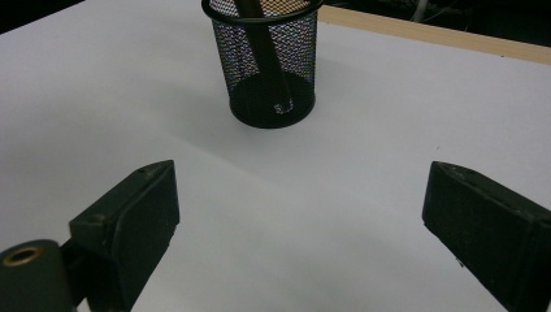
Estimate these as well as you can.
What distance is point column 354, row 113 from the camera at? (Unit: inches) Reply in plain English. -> Point column 354, row 113 is at a depth of 10.2in.
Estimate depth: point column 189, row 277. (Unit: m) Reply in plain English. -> Measured from the camera, point column 189, row 277 is 0.173m away.
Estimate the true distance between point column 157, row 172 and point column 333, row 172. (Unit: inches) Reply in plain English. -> A string stretched from point column 157, row 172 to point column 333, row 172 would measure 6.3in.
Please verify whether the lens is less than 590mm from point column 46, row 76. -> yes
